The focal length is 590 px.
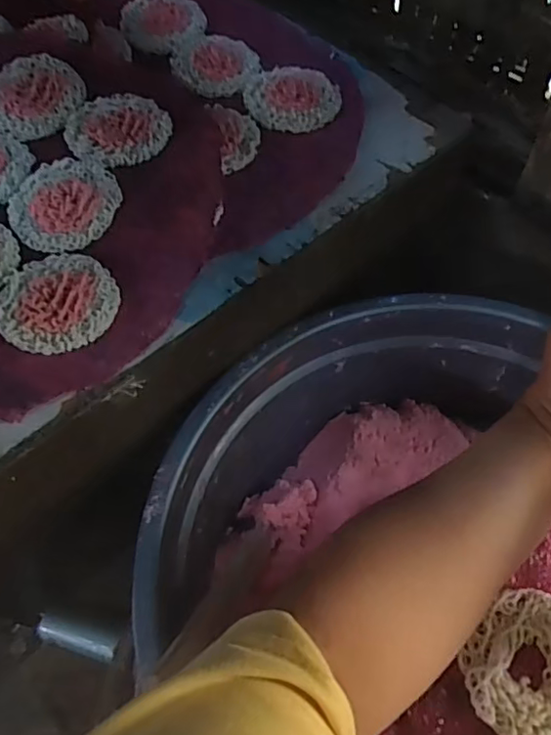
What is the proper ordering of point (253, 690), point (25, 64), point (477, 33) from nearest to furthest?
point (253, 690), point (25, 64), point (477, 33)

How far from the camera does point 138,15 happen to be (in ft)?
1.814

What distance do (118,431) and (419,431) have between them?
0.896 ft

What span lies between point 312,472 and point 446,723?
0.892ft

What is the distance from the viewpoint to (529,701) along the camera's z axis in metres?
0.325

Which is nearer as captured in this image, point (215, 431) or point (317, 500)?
point (215, 431)

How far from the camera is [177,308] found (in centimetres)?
39.0

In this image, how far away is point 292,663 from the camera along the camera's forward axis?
0.748 ft

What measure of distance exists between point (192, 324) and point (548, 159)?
1.170 feet

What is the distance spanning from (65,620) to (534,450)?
0.429 meters

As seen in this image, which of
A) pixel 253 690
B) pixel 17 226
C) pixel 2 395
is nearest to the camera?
pixel 253 690

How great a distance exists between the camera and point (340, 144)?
1.566ft

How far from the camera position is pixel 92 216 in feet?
1.394

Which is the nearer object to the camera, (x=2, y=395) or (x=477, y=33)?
(x=2, y=395)

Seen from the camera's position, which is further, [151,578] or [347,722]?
[151,578]

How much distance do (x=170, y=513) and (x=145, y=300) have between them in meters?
0.145

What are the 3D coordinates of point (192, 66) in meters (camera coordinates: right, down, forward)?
(-0.072, -0.263, 0.519)

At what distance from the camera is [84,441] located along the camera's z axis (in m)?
0.380

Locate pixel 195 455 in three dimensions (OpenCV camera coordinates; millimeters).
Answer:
(-57, 64, 424)

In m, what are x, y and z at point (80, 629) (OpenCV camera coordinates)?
(-0.179, 0.241, 0.541)

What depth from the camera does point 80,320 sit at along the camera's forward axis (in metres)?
0.383

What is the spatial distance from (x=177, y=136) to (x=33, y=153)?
0.365 ft

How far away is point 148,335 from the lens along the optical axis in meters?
0.381
